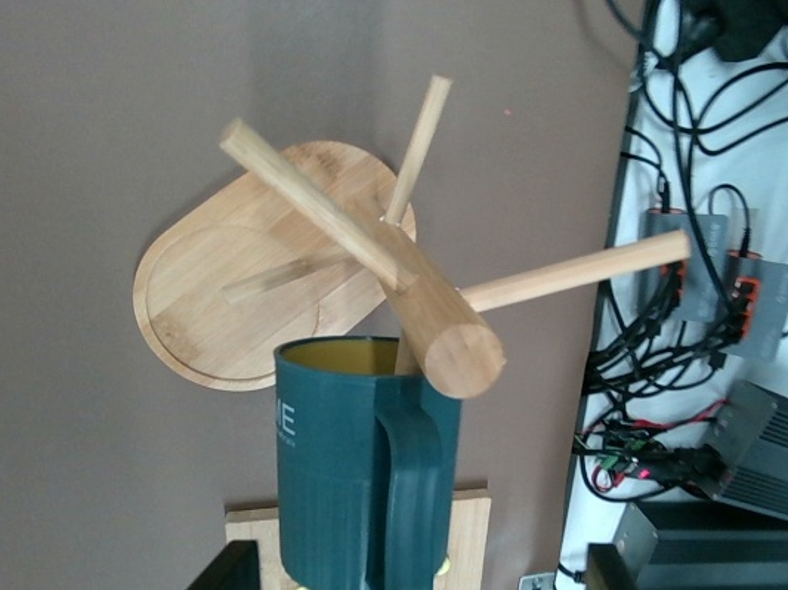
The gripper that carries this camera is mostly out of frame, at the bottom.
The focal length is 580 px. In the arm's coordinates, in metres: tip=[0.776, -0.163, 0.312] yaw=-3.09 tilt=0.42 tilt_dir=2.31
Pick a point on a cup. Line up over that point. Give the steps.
Cup: pixel (367, 435)
Spot straight below the gripper: (398, 501)
Gap right in the image ~ -0.007 m
Gap up in the image ~ 0.017 m
Image right, in the arm's axes = (cos(yaw), sin(yaw)) = (cos(-3.09), sin(-3.09)) = (-0.999, -0.052)
Image up, in the arm's axes = (-sin(yaw), cos(yaw)) = (0.052, -0.999)
Move = gap right * image right + gap up * image up = -0.007 * (-0.999, -0.052) + 0.017 * (0.052, -0.999) = (0.008, -0.017) m
Target = tip + move = (0.776, -0.163) + (0.008, -0.017) = (0.784, -0.180) m
Length of the move = sqrt(0.008**2 + (-0.017)**2) = 0.019 m
Already lined up (within 0.02 m)? 0.019 < 0.02, so yes
